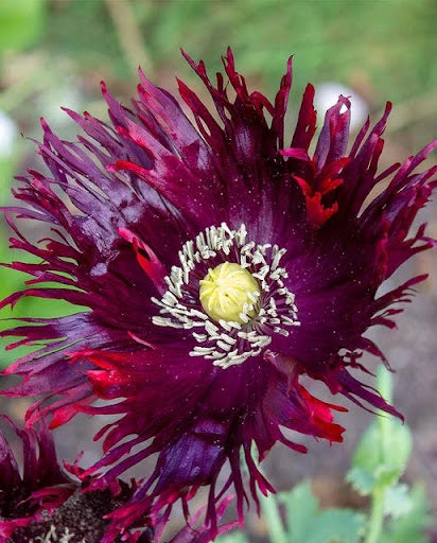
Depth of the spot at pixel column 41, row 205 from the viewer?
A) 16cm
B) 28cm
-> B)
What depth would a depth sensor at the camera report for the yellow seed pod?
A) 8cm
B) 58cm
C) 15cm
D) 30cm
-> D)
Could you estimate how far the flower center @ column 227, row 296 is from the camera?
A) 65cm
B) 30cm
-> B)
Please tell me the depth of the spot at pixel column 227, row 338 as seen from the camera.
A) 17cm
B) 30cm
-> B)
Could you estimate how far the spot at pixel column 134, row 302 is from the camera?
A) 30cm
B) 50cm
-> A)
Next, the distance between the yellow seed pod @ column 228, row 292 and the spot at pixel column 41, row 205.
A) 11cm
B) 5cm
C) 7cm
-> B)
